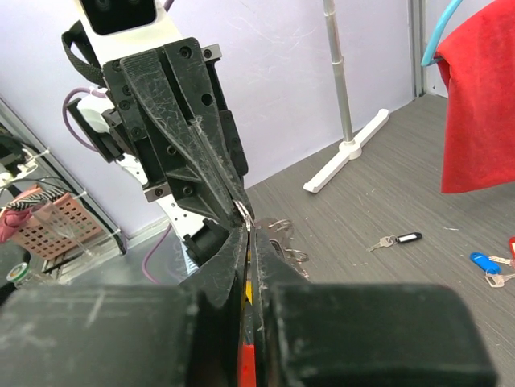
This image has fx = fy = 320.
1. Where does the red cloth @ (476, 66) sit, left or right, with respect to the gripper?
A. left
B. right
B. right
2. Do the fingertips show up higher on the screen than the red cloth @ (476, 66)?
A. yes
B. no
B. no
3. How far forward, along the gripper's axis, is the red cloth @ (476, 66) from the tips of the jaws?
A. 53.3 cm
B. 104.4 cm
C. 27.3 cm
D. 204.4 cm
C. 27.3 cm
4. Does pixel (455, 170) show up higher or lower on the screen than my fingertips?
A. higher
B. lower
A. higher
